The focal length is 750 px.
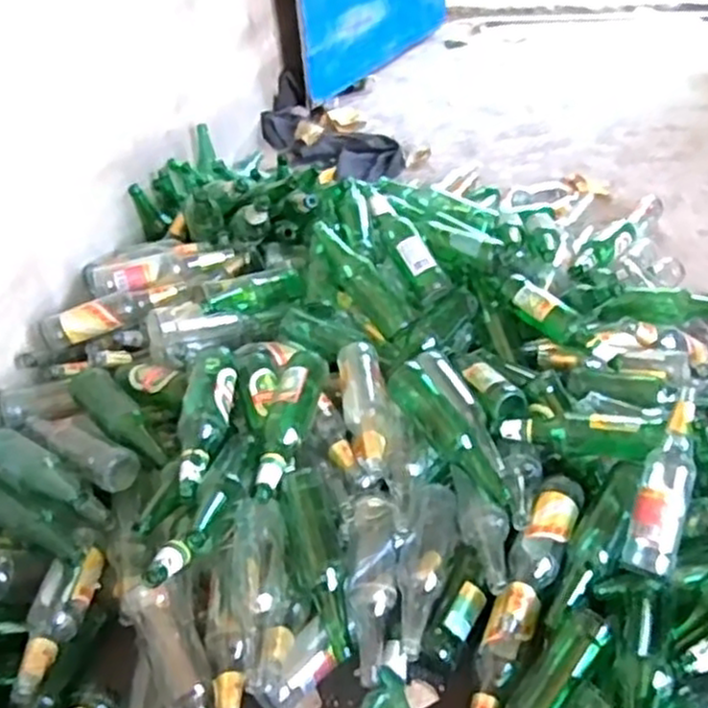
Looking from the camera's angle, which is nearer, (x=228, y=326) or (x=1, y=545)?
(x=1, y=545)

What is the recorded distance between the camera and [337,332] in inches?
55.15

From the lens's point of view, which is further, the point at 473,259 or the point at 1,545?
the point at 473,259

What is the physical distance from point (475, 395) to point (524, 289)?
10.56 inches

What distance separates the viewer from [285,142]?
244.6 centimetres

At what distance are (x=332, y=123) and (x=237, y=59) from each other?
378 mm

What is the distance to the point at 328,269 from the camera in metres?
1.408

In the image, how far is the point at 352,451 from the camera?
3.859 ft

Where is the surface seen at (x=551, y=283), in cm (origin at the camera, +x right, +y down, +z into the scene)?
(40.3, -14.4, 151.3)

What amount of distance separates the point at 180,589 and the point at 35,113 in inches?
36.48

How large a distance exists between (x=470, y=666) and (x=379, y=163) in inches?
64.44

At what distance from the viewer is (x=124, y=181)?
1.709 m

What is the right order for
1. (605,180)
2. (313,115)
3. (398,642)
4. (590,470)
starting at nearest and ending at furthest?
(398,642) < (590,470) < (605,180) < (313,115)

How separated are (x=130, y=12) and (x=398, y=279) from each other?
914 mm

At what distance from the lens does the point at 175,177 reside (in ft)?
6.013

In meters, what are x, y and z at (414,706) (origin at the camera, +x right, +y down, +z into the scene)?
(0.080, 0.460, 0.985)

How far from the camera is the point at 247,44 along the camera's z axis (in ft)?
7.833

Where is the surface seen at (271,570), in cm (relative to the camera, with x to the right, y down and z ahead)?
(-11.3, 30.1, 106.2)

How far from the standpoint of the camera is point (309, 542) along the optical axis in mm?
1063

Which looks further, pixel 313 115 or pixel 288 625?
pixel 313 115

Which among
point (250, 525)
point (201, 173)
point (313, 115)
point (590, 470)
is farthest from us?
point (313, 115)

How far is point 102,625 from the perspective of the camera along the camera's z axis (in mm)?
1074

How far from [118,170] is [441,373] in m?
0.909
